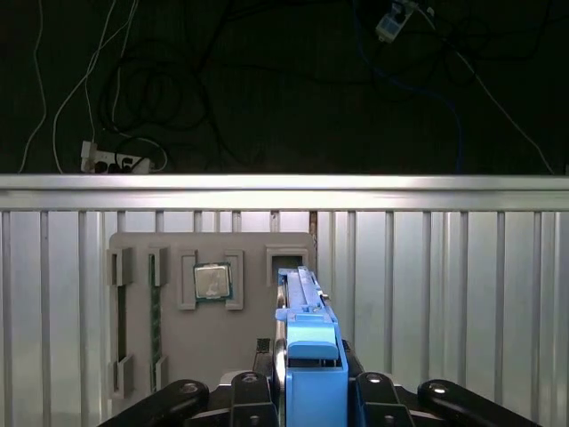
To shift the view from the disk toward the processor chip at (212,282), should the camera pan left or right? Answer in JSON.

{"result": "left"}

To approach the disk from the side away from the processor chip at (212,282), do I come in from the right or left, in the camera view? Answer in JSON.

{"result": "right"}

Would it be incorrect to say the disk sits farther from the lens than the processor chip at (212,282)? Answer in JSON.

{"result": "yes"}

